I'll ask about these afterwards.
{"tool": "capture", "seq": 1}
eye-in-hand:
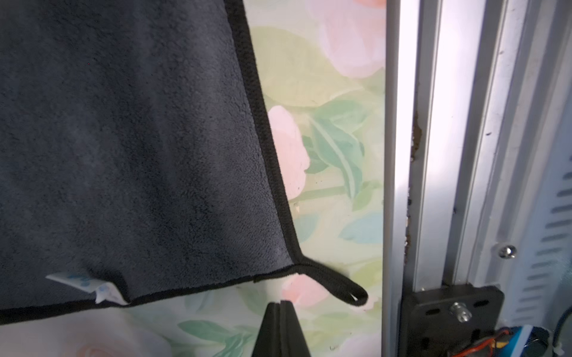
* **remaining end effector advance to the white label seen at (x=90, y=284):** 3 centimeters
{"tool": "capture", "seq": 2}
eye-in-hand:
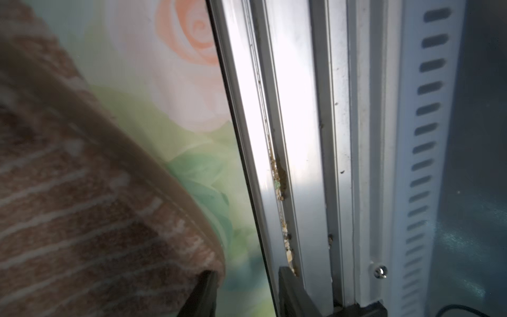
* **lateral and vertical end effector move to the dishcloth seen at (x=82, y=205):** left by 7 centimeters, up by 4 centimeters
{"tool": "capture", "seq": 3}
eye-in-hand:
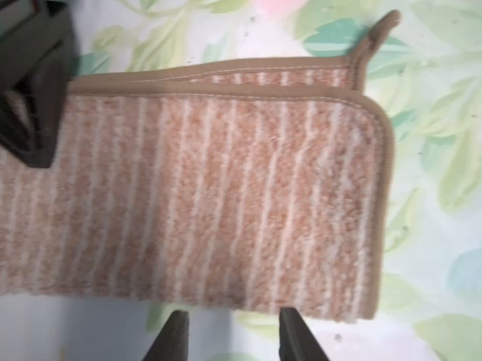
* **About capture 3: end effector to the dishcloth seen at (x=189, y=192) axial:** 7 centimeters
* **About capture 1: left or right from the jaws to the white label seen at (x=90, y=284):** left
